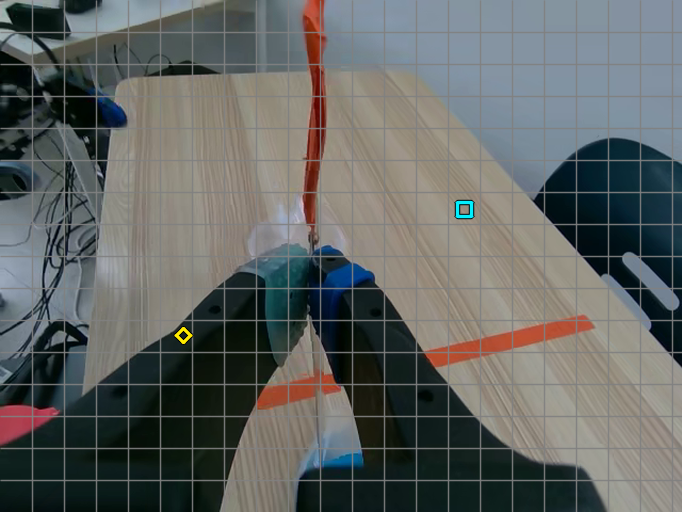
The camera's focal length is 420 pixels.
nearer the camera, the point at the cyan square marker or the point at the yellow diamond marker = point at the yellow diamond marker
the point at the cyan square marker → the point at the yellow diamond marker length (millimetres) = 571
